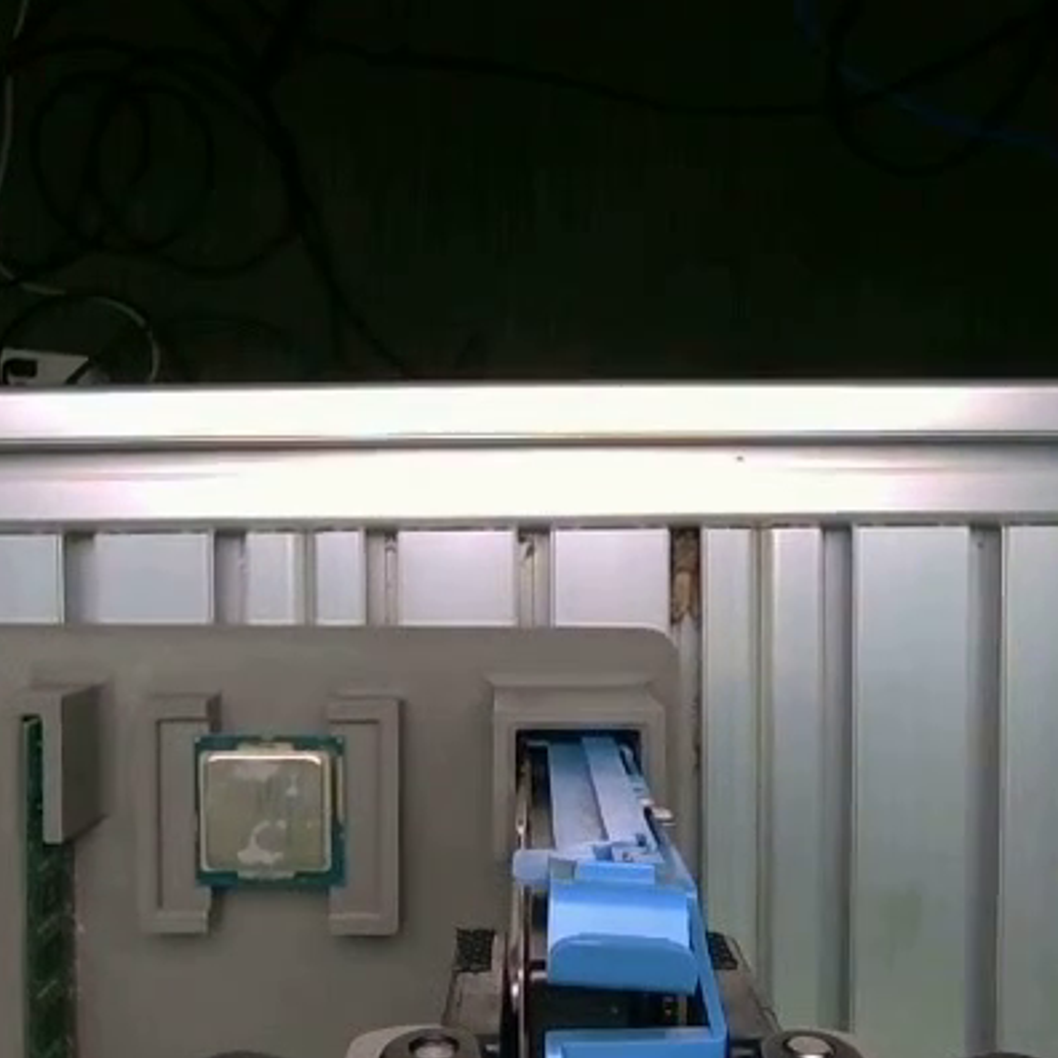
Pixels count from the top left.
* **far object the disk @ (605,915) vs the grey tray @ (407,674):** The grey tray
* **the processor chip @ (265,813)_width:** 35 millimetres
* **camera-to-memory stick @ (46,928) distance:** 256 millimetres
